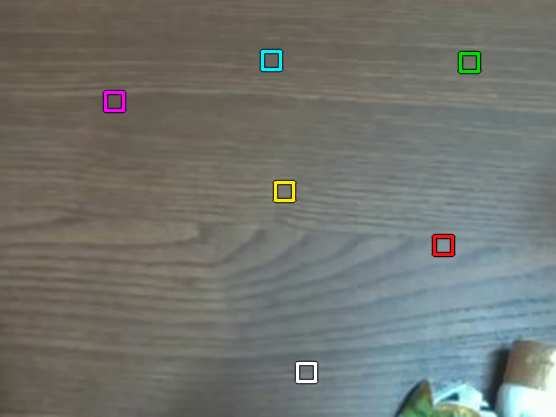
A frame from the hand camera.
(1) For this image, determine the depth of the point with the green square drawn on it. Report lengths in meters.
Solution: 0.469
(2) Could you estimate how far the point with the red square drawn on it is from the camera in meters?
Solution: 0.432
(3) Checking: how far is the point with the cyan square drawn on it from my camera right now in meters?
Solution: 0.482
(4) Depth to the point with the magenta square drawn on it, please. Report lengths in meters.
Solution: 0.483
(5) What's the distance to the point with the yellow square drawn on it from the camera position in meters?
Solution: 0.453
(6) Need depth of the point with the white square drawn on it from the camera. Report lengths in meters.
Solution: 0.415
